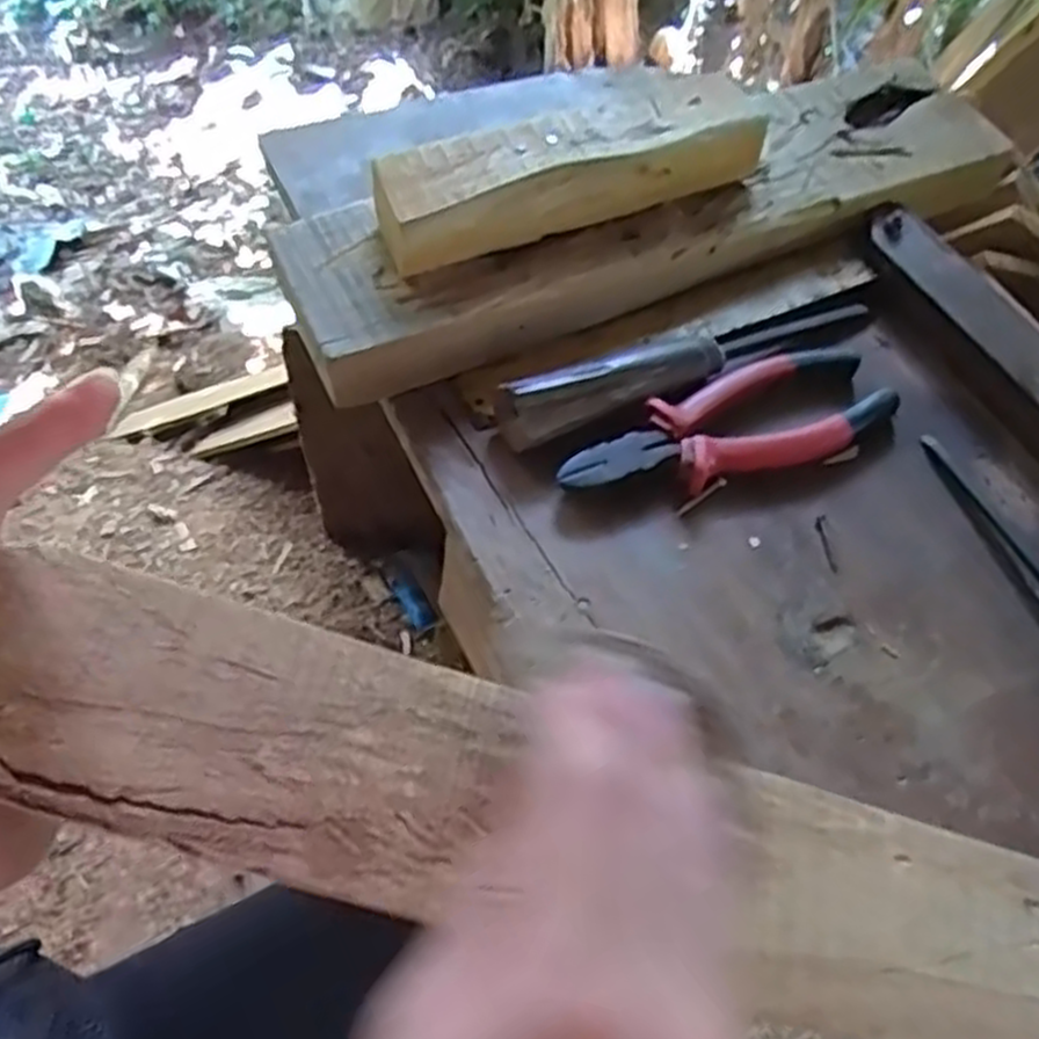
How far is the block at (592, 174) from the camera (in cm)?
48.4
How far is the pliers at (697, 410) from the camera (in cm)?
45.7
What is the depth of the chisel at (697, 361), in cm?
47.5
